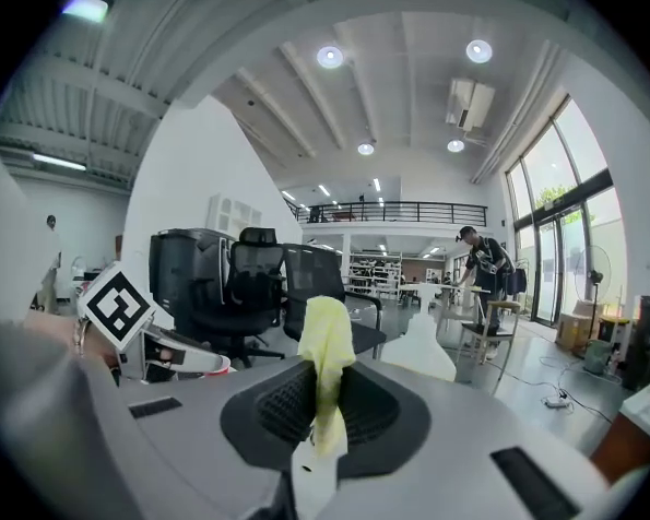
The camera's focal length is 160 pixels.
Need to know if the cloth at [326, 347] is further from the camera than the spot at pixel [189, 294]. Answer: No.
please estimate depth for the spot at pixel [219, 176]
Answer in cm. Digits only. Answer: 234.1
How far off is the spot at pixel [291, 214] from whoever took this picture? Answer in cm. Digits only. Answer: 436.7
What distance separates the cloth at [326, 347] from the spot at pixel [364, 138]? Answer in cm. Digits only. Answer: 721.7
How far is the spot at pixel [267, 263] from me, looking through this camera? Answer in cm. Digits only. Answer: 139.4
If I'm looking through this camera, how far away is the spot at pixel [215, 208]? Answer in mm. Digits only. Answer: 2302
